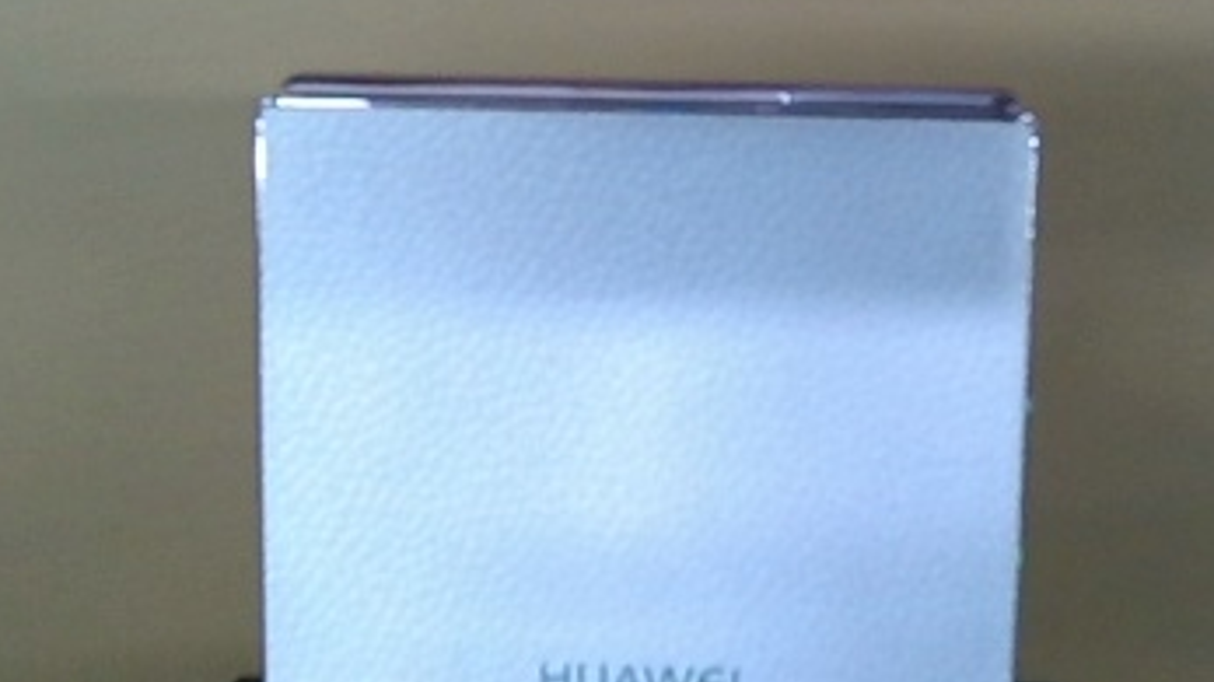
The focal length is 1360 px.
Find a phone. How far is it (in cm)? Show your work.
Location: (645, 372)
Edge pixels: (264, 506), (1019, 520)
Size in pixels = √((1019 - 264)² + (520 - 506)²) = 755 px
Real size ≈ 7.3 cm
Distance from the camera = focal length · real size / size in pixels = 1360 · 7.3 / 755 = 13.1 cm
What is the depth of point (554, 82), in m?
0.13
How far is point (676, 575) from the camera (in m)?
0.13
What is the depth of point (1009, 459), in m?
0.13
